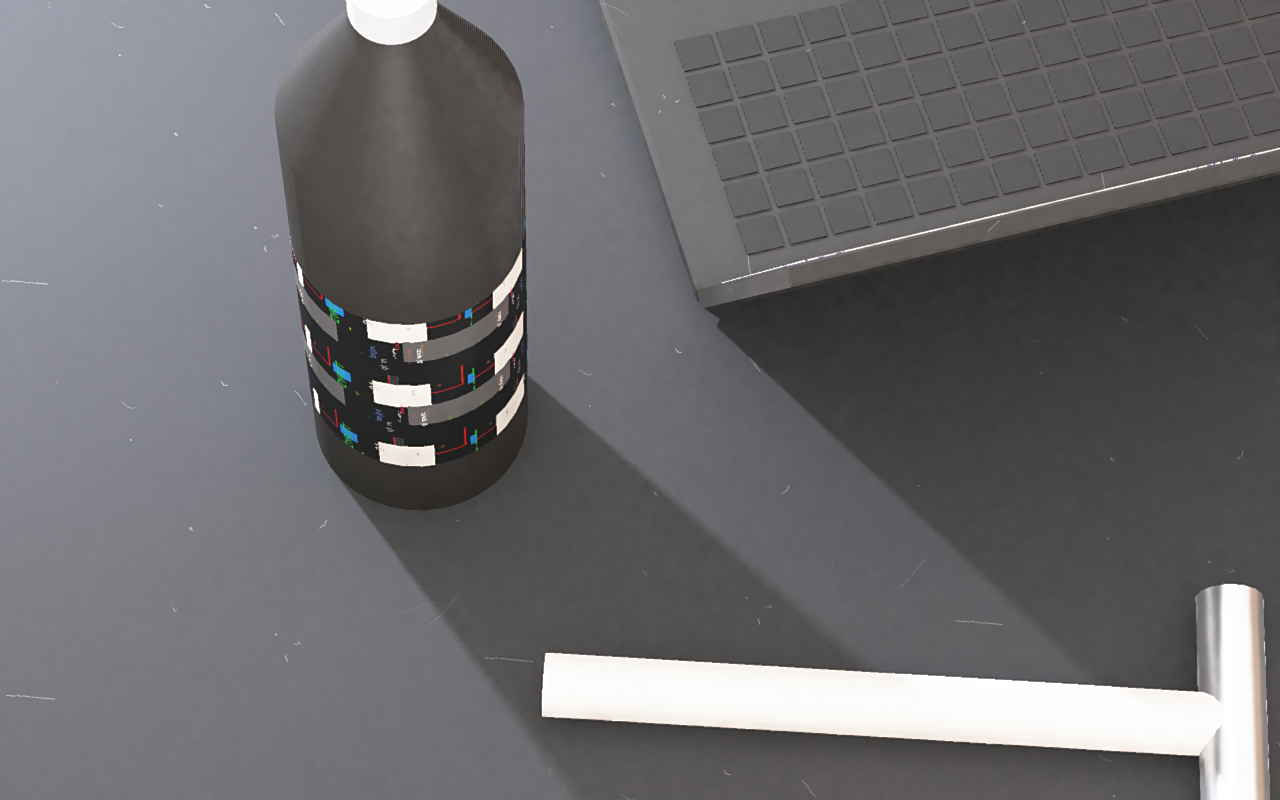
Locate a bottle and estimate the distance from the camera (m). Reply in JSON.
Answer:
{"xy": [409, 248], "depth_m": 1.193}

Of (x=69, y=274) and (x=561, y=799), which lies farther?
(x=69, y=274)

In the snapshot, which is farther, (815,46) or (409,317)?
(815,46)

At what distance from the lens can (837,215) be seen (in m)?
1.43

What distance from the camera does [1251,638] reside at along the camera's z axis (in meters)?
1.33

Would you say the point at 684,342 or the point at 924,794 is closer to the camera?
the point at 924,794

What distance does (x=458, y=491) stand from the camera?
1.37 m

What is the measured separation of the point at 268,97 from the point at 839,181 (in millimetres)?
251

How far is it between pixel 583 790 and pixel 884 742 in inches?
4.74

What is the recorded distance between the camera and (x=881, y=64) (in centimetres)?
147.0

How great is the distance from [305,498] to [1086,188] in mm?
357

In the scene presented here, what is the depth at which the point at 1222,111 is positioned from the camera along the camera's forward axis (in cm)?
146.3

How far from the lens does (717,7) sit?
4.866ft

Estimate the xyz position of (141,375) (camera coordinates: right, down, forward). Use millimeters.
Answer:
(-207, -10, 1405)

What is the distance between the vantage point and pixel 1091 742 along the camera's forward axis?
51.99 inches

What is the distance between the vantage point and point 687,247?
1426mm

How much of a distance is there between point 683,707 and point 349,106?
0.30 metres

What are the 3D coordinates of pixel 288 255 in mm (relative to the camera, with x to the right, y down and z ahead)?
(-149, -61, 1433)
